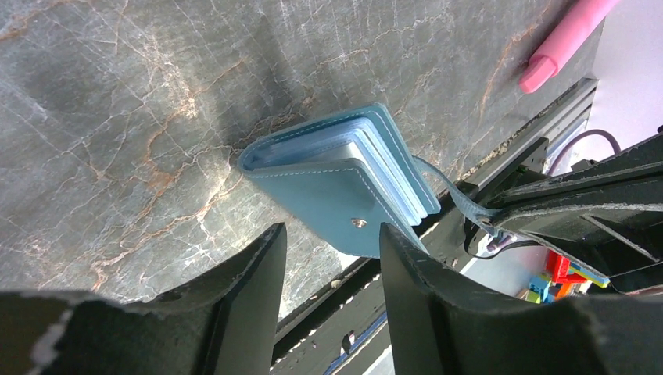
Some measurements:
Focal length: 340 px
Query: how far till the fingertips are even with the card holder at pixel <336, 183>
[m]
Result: 0.014
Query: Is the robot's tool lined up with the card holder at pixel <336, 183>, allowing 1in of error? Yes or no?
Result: yes
